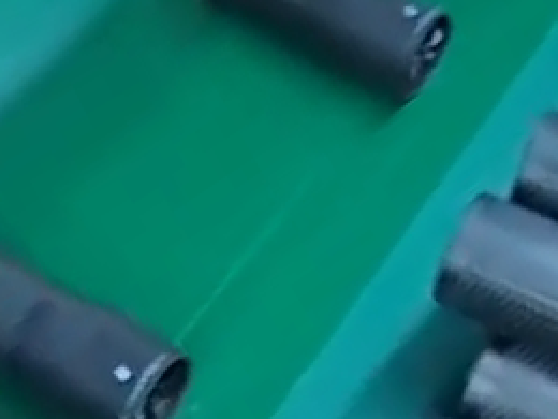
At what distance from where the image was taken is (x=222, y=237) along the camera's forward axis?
68.8 cm

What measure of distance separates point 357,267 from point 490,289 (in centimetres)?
14.5

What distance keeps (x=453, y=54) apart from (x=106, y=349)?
0.358 metres

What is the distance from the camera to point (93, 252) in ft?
2.290

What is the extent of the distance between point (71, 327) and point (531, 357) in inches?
8.85

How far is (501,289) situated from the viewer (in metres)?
0.537

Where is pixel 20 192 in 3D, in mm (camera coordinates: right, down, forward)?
(-147, -10, 708)

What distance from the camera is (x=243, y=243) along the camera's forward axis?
0.685 m

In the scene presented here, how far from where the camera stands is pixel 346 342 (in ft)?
2.203

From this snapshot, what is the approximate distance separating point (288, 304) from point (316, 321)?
0.018 meters

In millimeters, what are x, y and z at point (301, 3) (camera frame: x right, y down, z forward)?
(14, -128, 766)

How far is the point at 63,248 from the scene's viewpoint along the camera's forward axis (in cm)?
70.0

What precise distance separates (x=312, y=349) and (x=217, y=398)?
0.057m

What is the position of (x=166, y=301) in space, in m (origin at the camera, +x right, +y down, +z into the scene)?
(-0.062, 0.050, 0.687)

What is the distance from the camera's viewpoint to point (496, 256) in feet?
1.756

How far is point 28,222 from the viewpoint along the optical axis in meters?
0.704

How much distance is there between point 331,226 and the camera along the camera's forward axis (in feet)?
2.228
